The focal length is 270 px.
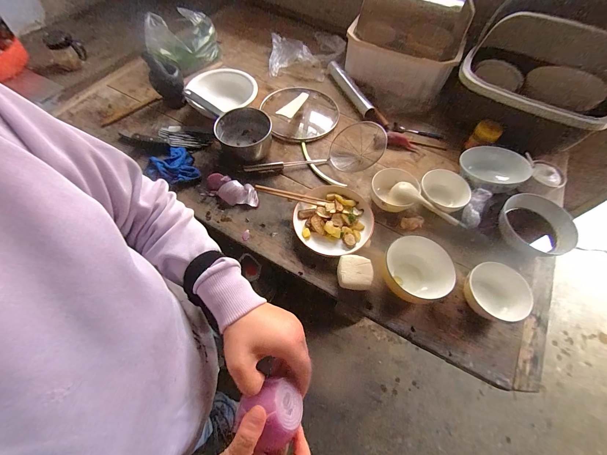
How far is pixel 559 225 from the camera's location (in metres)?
0.700

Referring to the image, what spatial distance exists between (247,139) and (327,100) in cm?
37.8

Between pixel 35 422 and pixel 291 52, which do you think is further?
pixel 291 52

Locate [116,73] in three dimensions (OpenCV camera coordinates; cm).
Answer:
(-73.8, -60.7, 105.0)

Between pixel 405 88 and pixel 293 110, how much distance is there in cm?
43.0

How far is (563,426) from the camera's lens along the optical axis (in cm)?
117.3

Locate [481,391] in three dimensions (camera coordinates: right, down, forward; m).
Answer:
(0.814, 0.753, 1.223)

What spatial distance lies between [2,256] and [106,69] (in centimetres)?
126.4

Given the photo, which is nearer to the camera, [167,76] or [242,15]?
[167,76]

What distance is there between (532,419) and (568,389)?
257 millimetres

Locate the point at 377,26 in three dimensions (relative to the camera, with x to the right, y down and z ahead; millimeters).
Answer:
(284, -772, 1023)

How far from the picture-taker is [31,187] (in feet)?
0.582

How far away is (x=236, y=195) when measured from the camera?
76.2 cm

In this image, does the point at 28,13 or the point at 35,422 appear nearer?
the point at 35,422

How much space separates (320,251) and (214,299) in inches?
15.58

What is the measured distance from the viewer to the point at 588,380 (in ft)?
4.154

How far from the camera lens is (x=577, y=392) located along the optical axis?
1.240m

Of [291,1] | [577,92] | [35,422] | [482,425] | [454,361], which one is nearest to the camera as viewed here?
[35,422]

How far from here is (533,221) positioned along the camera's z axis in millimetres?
734

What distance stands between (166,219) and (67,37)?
1159 mm

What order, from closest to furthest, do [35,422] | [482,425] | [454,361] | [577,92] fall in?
[35,422], [454,361], [577,92], [482,425]

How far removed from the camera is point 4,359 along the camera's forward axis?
15.2 cm

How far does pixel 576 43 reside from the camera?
2.734ft
